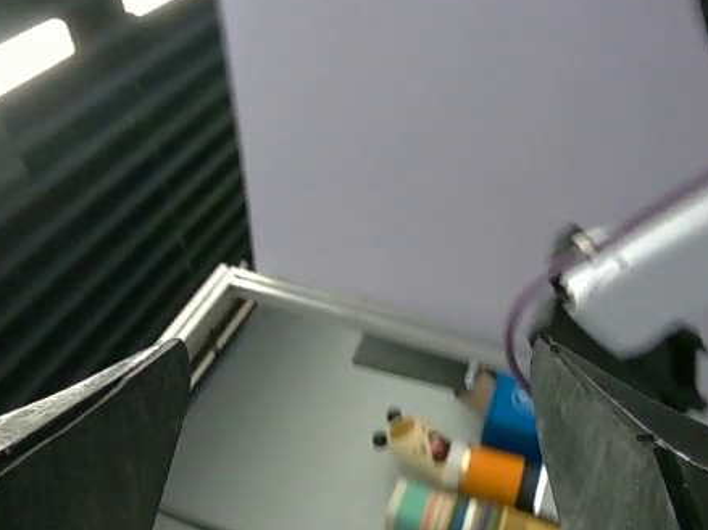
What depth does the camera see the spot at 104,0 at?
Roughly 2.31 m.
What's the 3D distance the spot at 687,347 to the spot at 499,484?
Roughly 2.44 m.
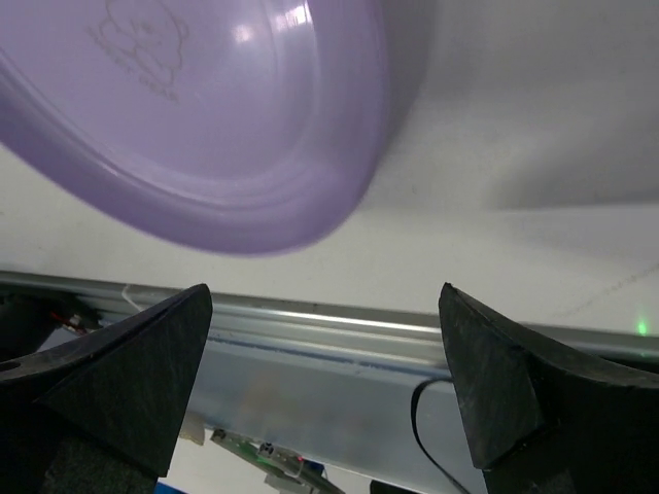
What depth does the camera see the spot at 570,15 at?
Roughly 0.10 m.
What's the 3D distance the spot at 195,276 to the spot at 90,349?
Roughly 0.22 m.
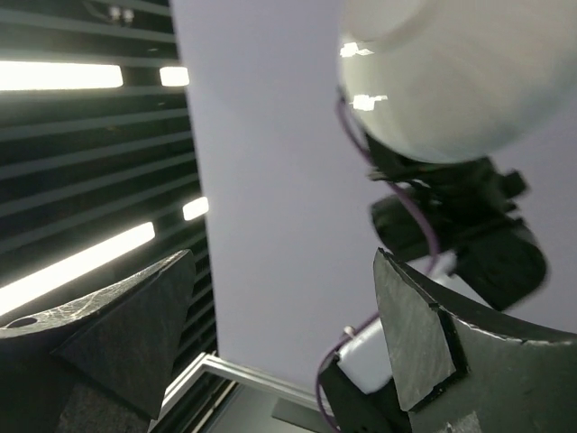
What depth does the camera see the spot at 141,301 at?
Roughly 0.10 m.
What's the 3D distance the spot at 76,336 to the spot at 407,163?
Roughly 0.23 m.
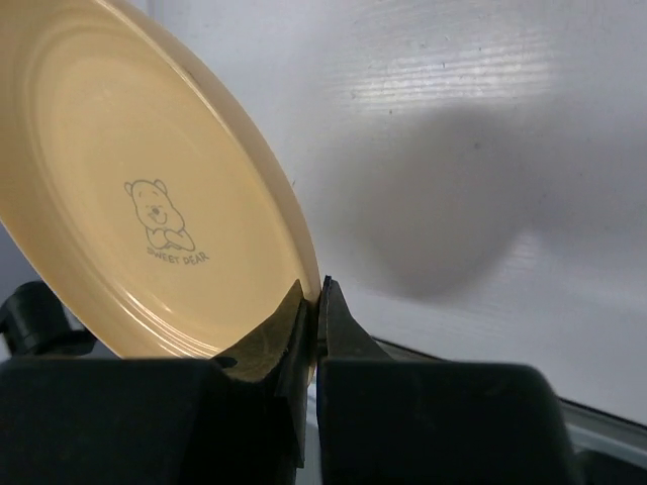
What depth does the camera see the spot at 296,102 at?
Roughly 0.30 m.
What's the 3D distance the spot at 456,270 to the spot at 466,327?
Roughly 0.04 m.
